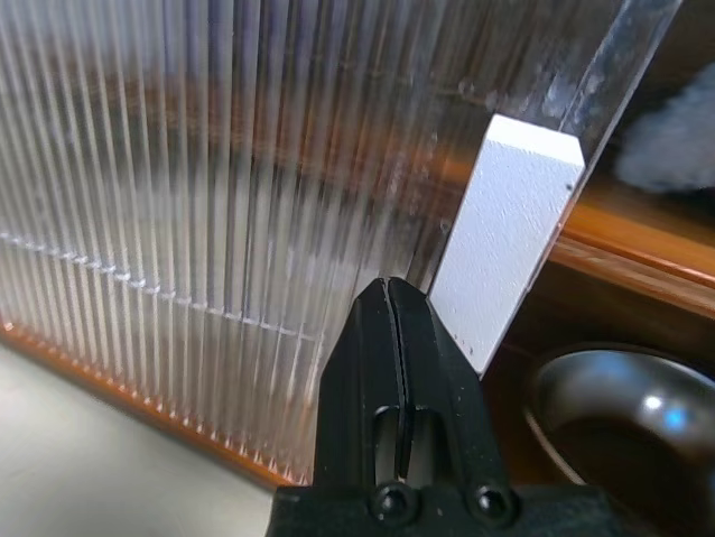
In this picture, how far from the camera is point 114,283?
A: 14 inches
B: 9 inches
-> B
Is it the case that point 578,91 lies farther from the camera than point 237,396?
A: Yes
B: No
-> B
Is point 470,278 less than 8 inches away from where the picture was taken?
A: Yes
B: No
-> A
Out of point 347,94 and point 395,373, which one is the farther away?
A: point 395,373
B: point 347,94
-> B
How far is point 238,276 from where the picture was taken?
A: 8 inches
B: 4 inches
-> A
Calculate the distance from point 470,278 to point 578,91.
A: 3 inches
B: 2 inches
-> B
